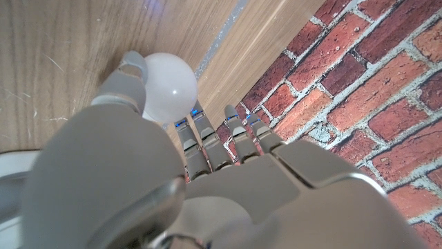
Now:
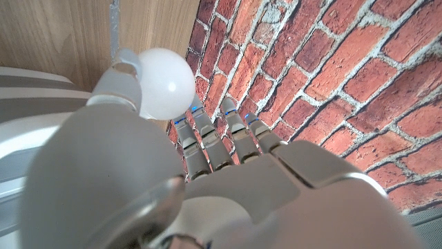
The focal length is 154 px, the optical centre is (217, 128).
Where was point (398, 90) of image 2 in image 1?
out of view
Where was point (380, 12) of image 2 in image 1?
[439, 183]
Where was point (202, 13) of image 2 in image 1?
[250, 100]
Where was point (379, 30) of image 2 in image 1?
[437, 199]
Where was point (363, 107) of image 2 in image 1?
out of view
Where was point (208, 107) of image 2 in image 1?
hidden
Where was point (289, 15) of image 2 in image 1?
[339, 141]
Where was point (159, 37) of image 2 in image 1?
[206, 115]
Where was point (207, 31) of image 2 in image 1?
[249, 116]
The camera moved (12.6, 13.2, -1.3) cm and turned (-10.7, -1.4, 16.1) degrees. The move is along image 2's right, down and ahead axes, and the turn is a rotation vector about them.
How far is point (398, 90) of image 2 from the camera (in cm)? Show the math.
Match in image 1: out of view, so can't triangulate
Estimated depth ~ 33.3 cm
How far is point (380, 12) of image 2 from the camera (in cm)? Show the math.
Match in image 1: (439, 183)
Lens distortion: small, but non-square pixels can throw off triangulation
Estimated depth ~ 31.3 cm
